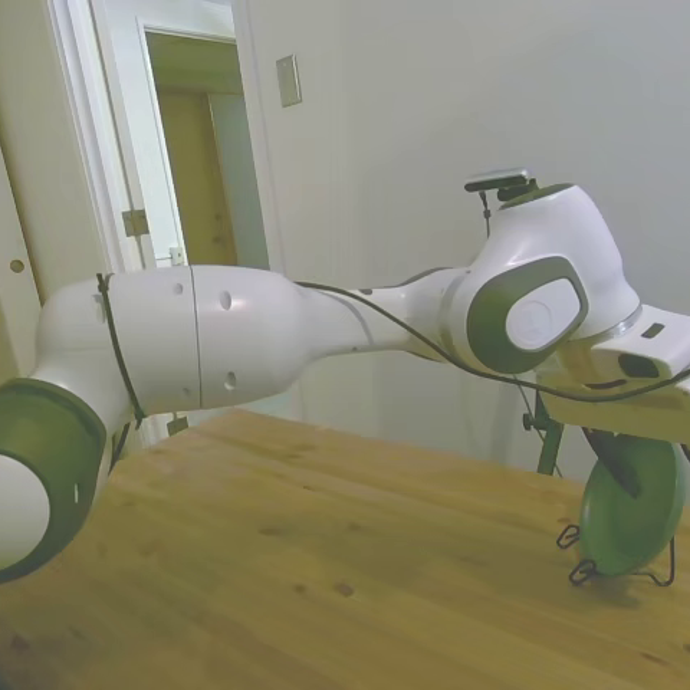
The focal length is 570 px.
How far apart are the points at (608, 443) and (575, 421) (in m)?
0.04
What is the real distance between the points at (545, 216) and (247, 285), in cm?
25.4
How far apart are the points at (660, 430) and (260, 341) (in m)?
0.38
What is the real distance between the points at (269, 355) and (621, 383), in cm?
32.9
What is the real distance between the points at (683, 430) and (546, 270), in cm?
19.1
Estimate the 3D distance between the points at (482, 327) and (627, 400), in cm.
18.7
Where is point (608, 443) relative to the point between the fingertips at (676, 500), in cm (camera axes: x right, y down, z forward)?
-5.8, -5.4, 1.9
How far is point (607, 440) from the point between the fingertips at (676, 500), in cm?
8.5
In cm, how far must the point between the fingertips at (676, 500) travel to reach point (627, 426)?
10.7
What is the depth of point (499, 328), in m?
0.44
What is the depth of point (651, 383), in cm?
47.4
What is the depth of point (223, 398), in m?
0.40
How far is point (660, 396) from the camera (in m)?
0.49
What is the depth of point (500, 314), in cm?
44.1
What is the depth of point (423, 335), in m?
0.54
